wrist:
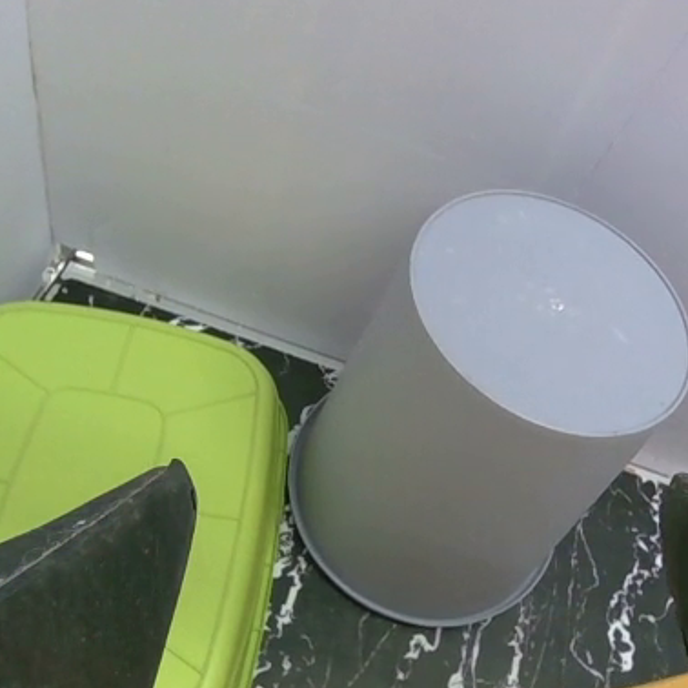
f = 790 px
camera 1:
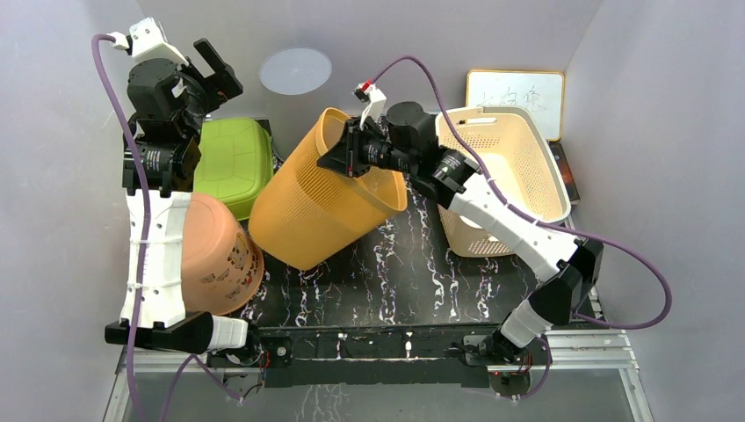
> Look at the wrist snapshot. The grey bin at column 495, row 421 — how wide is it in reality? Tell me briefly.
The width of the grey bin at column 495, row 421 is 19 centimetres.
